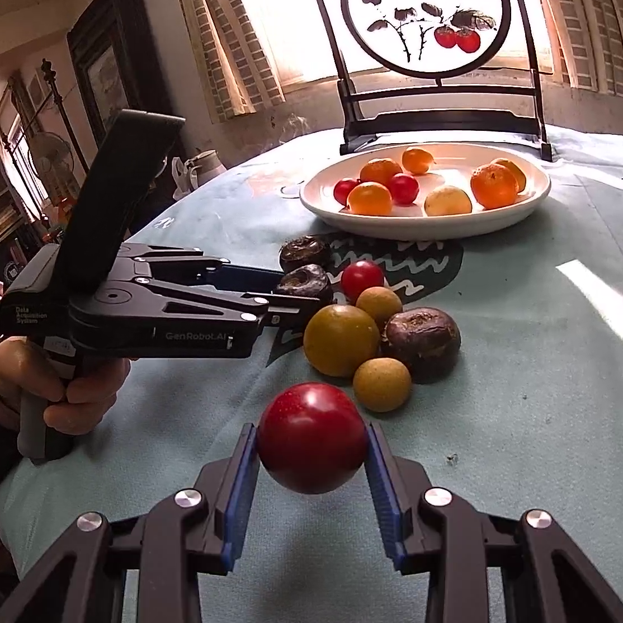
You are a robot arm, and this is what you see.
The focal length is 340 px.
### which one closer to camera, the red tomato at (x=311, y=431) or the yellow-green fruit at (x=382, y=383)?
The red tomato.

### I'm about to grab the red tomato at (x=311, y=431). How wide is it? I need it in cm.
Roughly 3.5 centimeters.

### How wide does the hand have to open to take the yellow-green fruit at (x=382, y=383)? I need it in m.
Roughly 0.026 meters.

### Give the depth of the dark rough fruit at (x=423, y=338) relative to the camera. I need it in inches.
Roughly 6.3 inches.

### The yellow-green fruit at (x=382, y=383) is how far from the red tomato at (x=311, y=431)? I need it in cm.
Roughly 5.9 centimeters.

